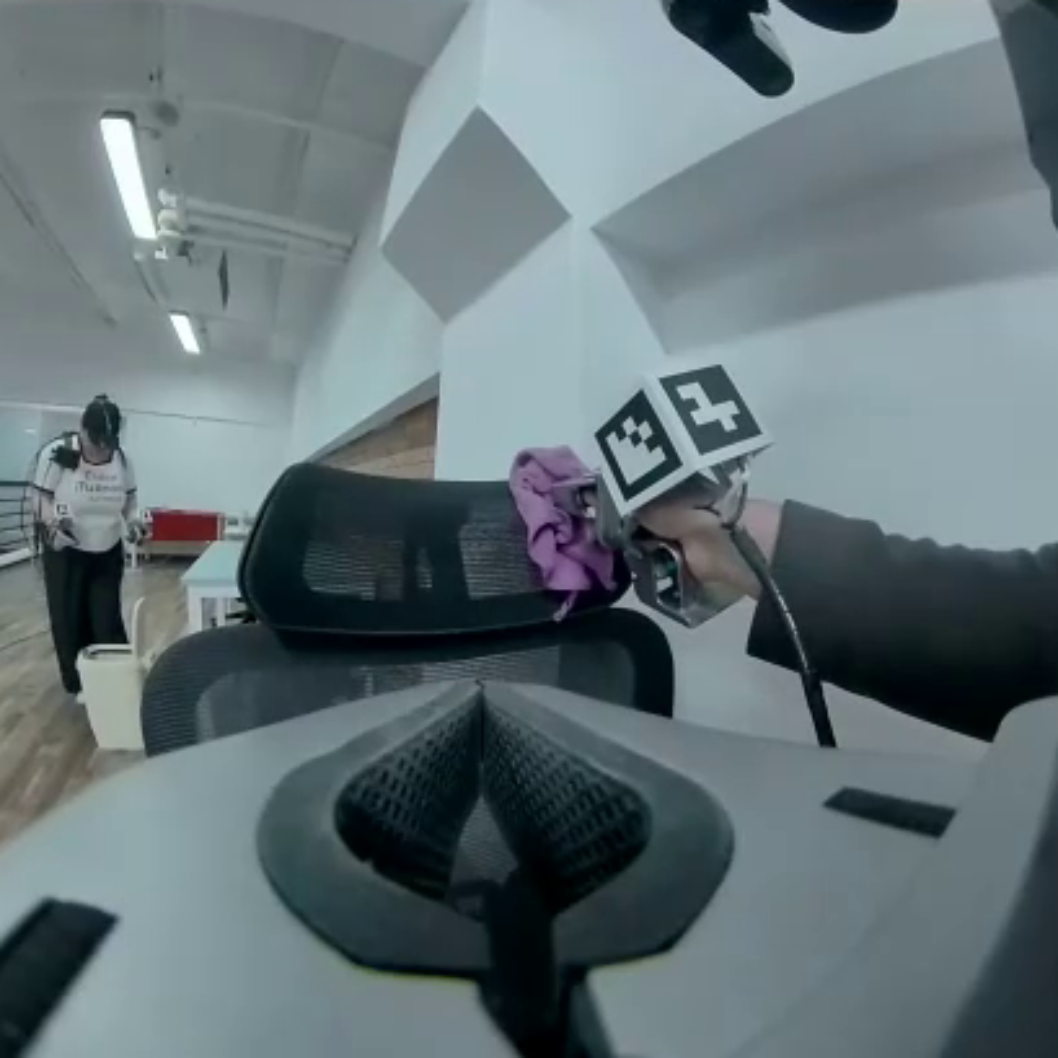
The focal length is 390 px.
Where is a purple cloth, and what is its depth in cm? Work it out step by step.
Position in the image: (565, 547)
Endpoints: (542, 449), (583, 591)
Size in pixels = √((583 − 542)² + (591 − 449)²) = 148 px
Actual size ≈ 14.8 cm
Distance = focal length × actual size / size in pixels = 390 × 14.8 / 148 = 39.0 cm
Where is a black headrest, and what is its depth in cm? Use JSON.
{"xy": [376, 557], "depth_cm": 35.0}
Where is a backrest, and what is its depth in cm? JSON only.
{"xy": [226, 681], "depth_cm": 28.6}
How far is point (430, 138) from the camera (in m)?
0.550
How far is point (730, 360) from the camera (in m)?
0.463
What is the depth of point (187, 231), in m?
2.014
